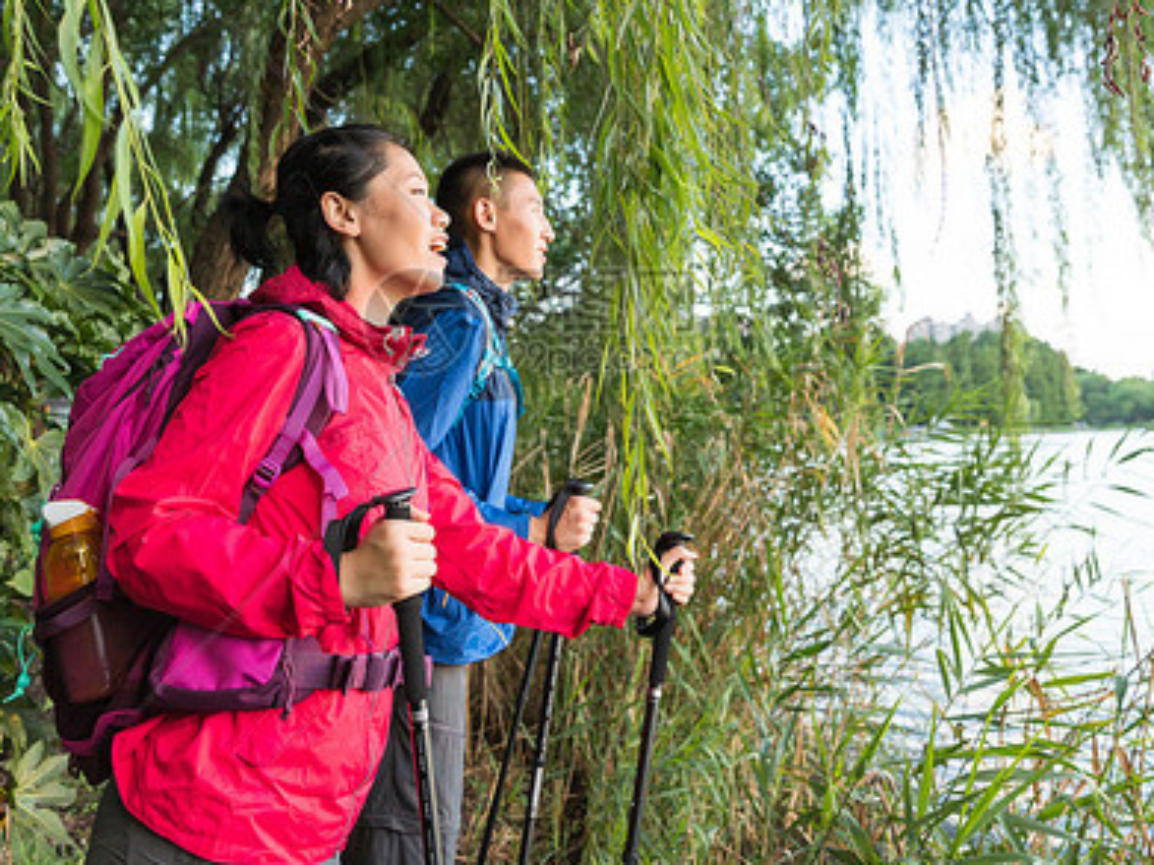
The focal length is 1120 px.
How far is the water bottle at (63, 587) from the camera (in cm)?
104.3
